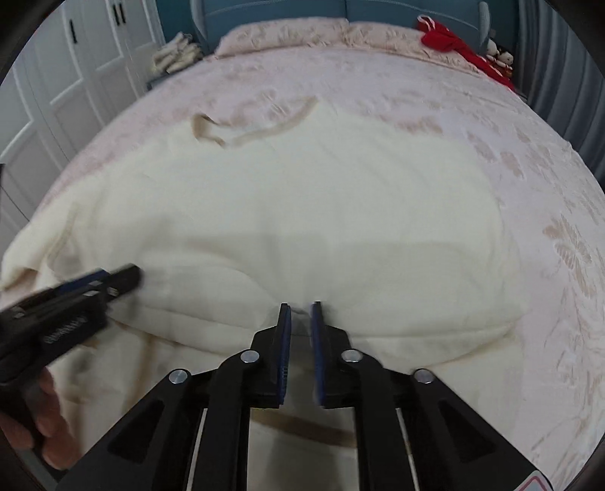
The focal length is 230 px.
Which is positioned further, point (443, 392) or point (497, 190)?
point (497, 190)

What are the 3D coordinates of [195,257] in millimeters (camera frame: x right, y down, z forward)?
(-79, 2, 158)

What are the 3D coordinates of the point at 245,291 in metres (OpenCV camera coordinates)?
(-0.037, 0.024, 0.143)

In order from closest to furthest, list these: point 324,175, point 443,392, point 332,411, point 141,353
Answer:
1. point 443,392
2. point 332,411
3. point 141,353
4. point 324,175

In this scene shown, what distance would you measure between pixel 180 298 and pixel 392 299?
0.14 meters

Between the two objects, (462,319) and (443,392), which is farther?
(462,319)

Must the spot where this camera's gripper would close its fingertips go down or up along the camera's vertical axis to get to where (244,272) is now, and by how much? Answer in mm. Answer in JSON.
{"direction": "up", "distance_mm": 25}

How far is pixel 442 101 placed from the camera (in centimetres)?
34.8

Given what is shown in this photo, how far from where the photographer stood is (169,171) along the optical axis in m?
0.22

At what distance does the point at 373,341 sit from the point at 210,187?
0.18 m

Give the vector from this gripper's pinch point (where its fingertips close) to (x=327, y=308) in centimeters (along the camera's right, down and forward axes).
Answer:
(1.2, -0.5, 0.4)

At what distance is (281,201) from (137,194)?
0.17 m

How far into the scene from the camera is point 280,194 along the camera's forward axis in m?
0.18

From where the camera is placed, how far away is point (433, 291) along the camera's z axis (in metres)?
0.13

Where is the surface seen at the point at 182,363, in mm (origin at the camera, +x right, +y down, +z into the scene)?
(-77, 70, 122)

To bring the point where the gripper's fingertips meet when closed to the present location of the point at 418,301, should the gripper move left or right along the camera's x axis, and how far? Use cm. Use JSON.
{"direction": "right", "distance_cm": 6.7}

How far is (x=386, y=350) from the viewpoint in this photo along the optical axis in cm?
11.8

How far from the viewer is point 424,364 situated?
0.362ft

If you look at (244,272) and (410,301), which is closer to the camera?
(410,301)

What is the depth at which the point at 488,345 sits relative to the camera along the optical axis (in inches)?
4.31

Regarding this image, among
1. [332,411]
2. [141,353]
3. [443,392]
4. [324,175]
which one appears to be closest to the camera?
[443,392]

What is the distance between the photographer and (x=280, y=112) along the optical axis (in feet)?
1.03

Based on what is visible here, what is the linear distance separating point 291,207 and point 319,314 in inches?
3.49

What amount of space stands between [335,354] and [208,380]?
4.9cm

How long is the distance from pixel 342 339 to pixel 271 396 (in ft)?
0.13

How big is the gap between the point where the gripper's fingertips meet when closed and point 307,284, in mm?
22

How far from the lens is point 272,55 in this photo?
67.4cm
